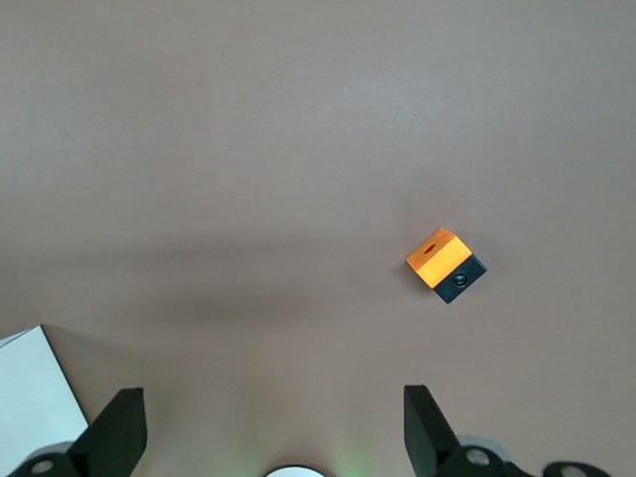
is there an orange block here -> Yes
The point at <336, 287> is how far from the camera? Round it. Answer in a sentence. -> The estimated depth of the point at <336, 287> from the camera is 0.67m.
